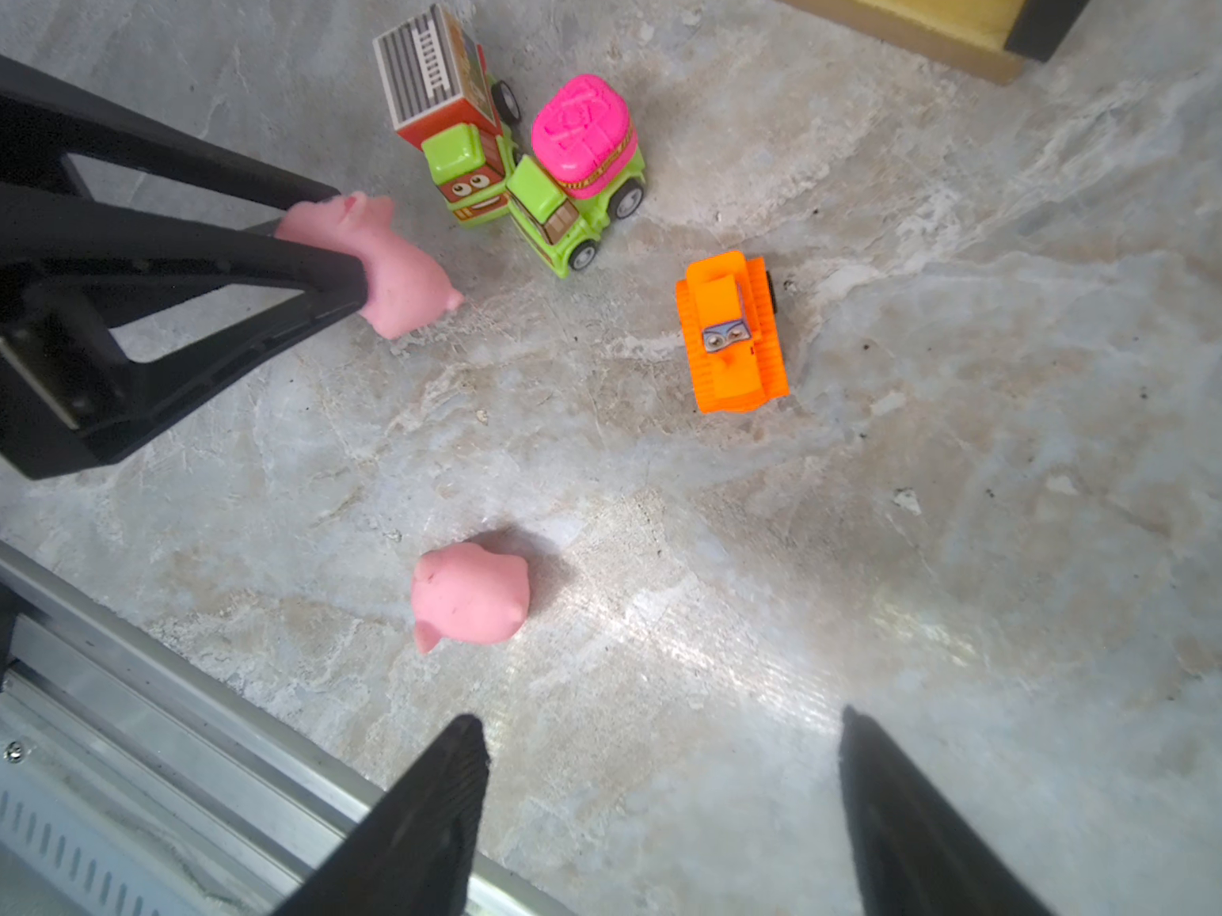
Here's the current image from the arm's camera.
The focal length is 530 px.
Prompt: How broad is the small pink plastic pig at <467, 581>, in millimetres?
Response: 40 millimetres.

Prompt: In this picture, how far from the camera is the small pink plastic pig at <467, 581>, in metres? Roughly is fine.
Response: 0.18 metres.

